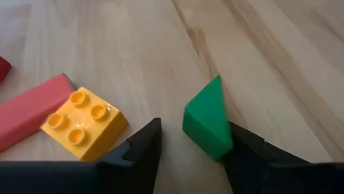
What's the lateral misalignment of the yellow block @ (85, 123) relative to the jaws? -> 59 mm left
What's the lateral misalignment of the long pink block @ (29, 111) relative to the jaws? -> 97 mm left
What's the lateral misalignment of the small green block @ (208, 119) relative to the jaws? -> 8 mm right
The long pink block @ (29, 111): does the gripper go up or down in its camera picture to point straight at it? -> up
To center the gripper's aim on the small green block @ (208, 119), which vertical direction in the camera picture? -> up
